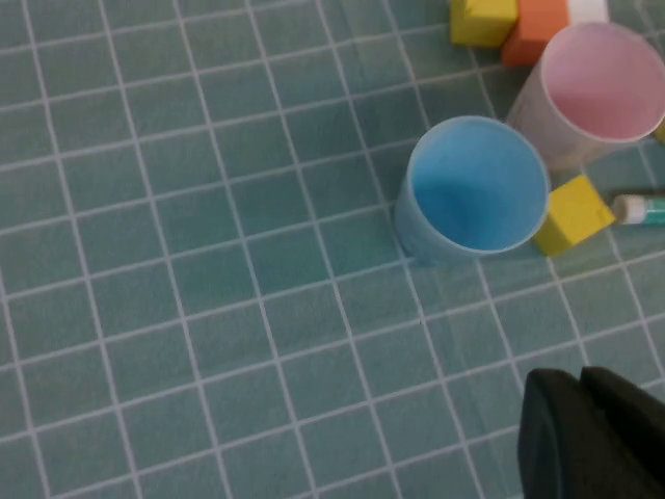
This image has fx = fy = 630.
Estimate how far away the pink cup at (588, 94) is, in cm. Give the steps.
Physical size ~ 7.6 cm
Edge pixels: (547, 46), (631, 145)
Size in pixels = sqrt((631 - 547)**2 + (145 - 46)**2) = 130 px
Depth = focal length * physical size / size in pixels = 630 * 7.6 / 130 = 36.8 cm
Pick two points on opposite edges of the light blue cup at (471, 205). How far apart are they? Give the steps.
Physical size ~ 7.8 cm
Edge pixels: (462, 116), (477, 258)
Size in pixels = sqrt((477 - 462)**2 + (258 - 116)**2) = 143 px
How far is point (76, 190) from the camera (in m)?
0.397
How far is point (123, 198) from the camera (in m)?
0.399
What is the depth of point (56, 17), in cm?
42.9
